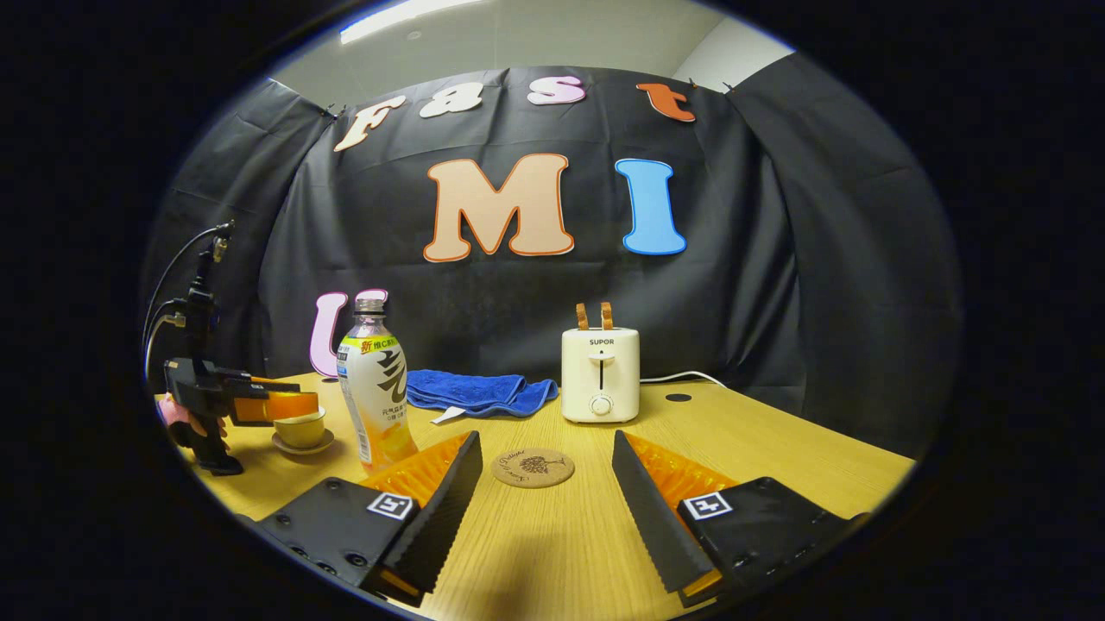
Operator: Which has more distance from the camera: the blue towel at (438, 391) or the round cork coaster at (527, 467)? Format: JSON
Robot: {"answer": "blue towel"}
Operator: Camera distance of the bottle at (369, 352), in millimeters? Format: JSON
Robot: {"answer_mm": 200}
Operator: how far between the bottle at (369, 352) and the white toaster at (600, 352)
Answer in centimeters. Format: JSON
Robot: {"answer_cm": 33.6}
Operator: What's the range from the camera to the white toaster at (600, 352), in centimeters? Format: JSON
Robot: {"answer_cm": 44.0}
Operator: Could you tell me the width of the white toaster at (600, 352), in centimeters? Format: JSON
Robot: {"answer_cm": 13.2}
